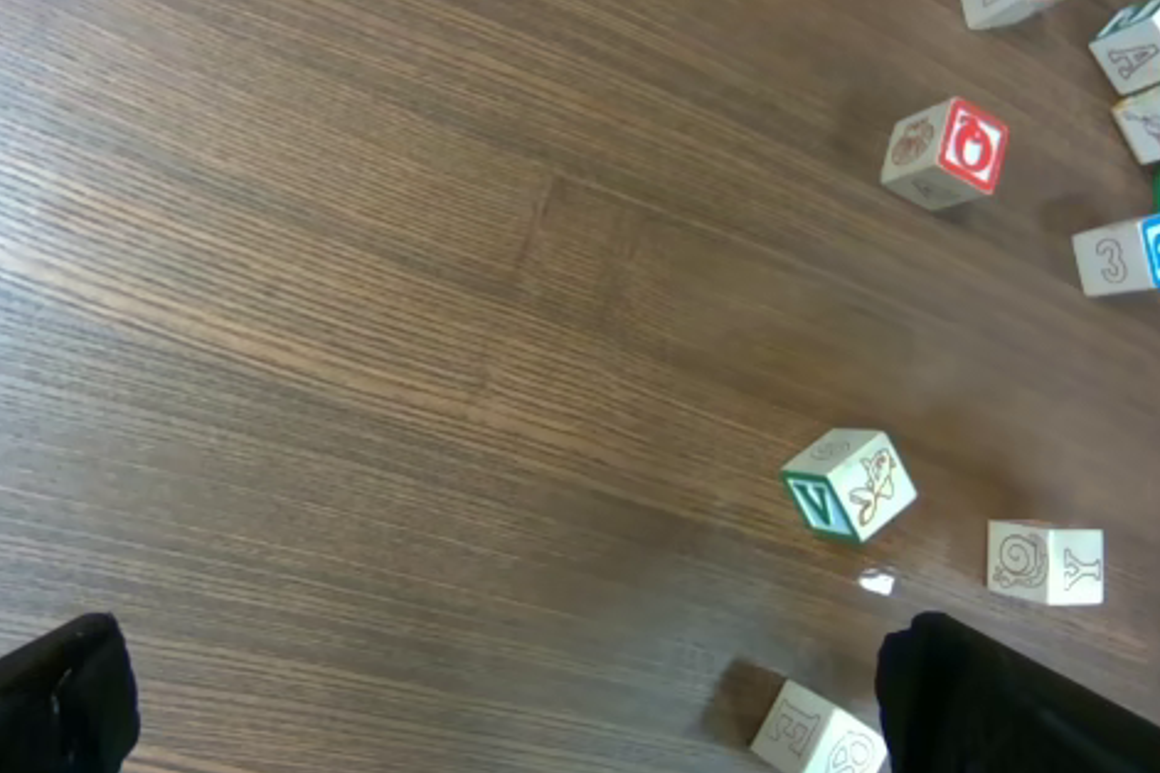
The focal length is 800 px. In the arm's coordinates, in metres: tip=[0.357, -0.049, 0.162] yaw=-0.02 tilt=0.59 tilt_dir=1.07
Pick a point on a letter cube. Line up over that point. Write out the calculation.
Letter cube: pixel (1153, 40)
Spot straight below the gripper: (353, 507)
Offset right in the picture ≈ 0.339 m
Offset up in the picture ≈ 0.199 m
Picture right, in the arm's axes = (cos(yaw), sin(yaw)) = (cos(-0.02), sin(-0.02)) = (1.000, -0.020)
Picture up, in the arm's axes = (-sin(yaw), cos(yaw)) = (0.020, 1.000)
Move = offset right * picture right + offset up * picture up = 0.339 * (1.000, -0.020) + 0.199 * (0.020, 1.000) = (0.343, 0.192) m
Goal = tip + move = (0.357, -0.049) + (0.343, 0.192) = (0.700, 0.143) m
Length of the move = sqrt(0.343^2 + 0.192^2) = 0.393 m
Lined up before the move (within 0.02 m)? 0.393 >= 0.02, so no
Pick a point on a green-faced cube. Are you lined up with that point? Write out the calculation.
Green-faced cube: pixel (848, 483)
Spot straight below the gripper: (353, 507)
Offset right in the picture ≈ 0.171 m
Offset up in the picture ≈ 0.007 m
Picture right, in the arm's axes = (cos(yaw), sin(yaw)) = (cos(-0.02), sin(-0.02)) = (1.000, -0.020)
Picture up, in the arm's axes = (-sin(yaw), cos(yaw)) = (0.020, 1.000)
Move = offset right * picture right + offset up * picture up = 0.171 * (1.000, -0.020) + 0.007 * (0.020, 1.000) = (0.171, 0.004) m
Goal = tip + move = (0.357, -0.049) + (0.171, 0.004) = (0.528, -0.045) m
Length of the move = sqrt(0.171^2 + 0.004^2) = 0.171 m
Lined up (within 0.02 m)? 0.171 >= 0.02, so no
